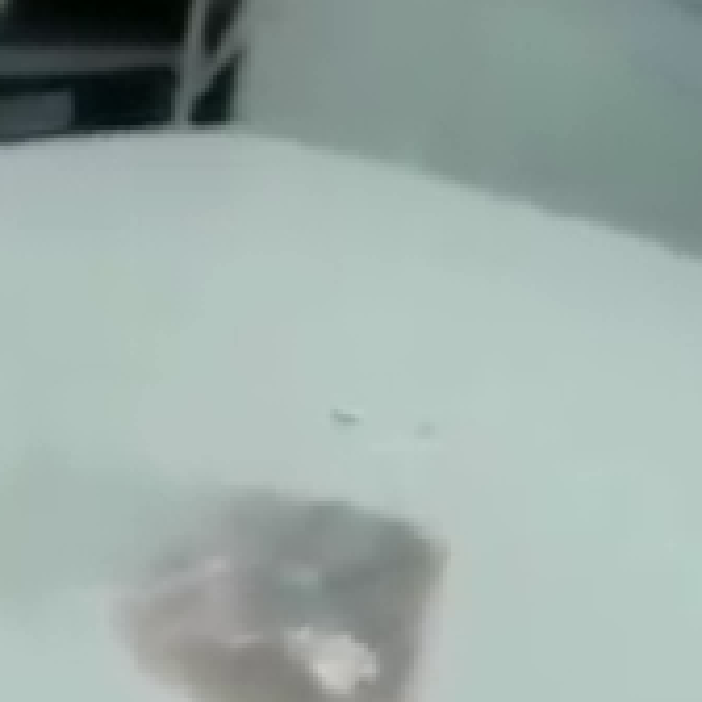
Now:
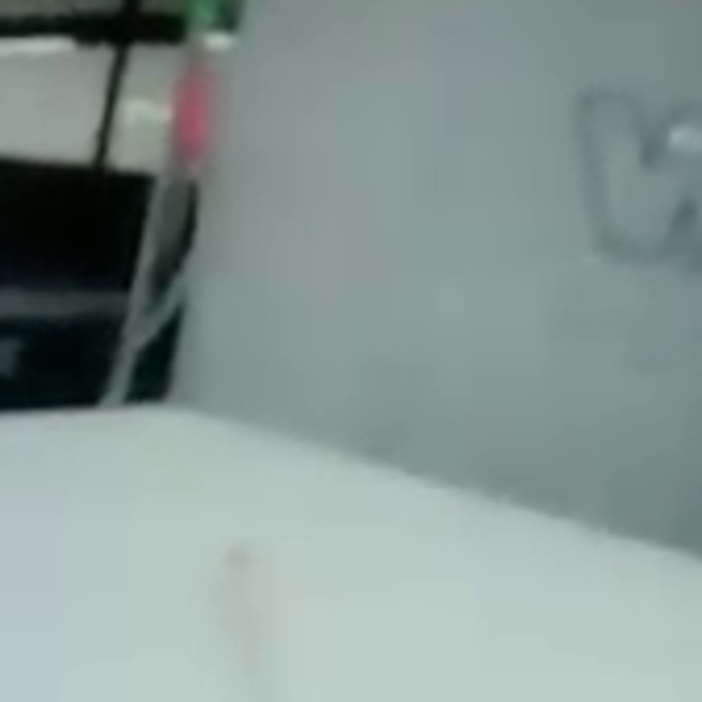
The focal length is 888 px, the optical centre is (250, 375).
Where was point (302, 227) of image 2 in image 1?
out of view
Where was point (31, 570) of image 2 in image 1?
[109, 266]
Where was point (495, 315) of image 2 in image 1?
[558, 62]
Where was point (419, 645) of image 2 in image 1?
[521, 336]
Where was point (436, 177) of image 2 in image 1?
out of view
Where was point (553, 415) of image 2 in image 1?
[619, 165]
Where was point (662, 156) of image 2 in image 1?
out of view
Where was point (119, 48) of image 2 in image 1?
out of view
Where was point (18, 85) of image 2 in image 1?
out of view
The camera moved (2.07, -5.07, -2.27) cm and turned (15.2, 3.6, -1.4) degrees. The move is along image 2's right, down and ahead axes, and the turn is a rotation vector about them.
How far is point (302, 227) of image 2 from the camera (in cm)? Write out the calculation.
In image 1: out of view, so can't triangulate
Depth: about 271.5 cm
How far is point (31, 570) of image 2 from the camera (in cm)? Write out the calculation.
In image 1: (109, 266)
Lens distortion: too large to triangulate
Depth: about 51.8 cm
